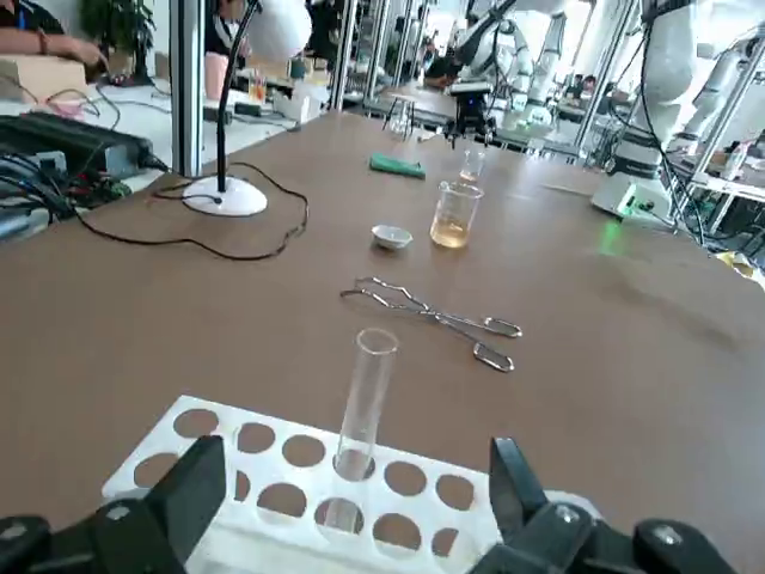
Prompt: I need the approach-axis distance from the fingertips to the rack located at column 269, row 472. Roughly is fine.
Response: 70 millimeters.

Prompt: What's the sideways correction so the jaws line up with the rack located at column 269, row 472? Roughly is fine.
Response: 51 millimeters left.

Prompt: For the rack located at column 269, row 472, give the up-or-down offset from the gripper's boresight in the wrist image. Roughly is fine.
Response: 49 millimeters down.

